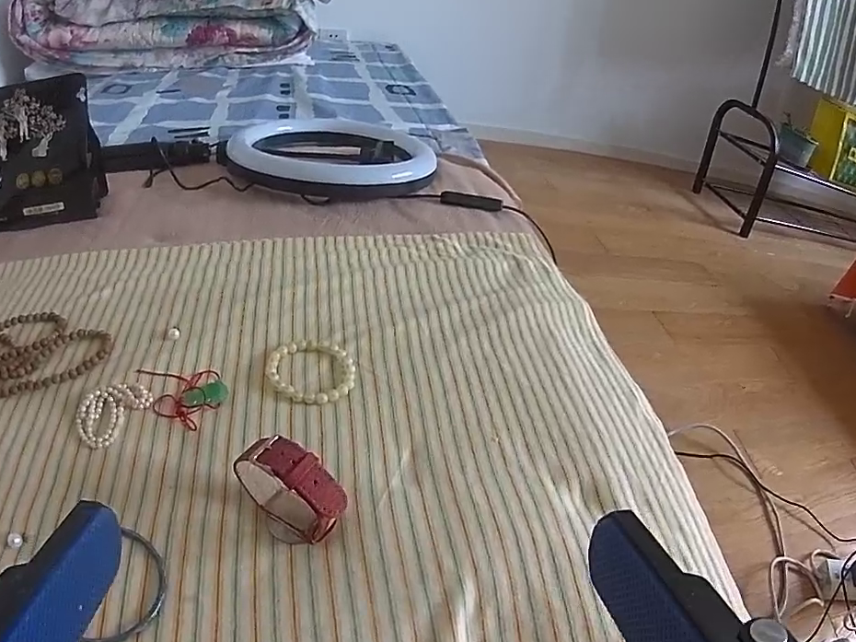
Would making a life-size cutout of the red watch as large as the black snack bag at pixel (10, 157) really is require scaling it up?

yes

Which should you avoid if you want the smaller object, the red watch or the black snack bag at pixel (10, 157)?

the black snack bag

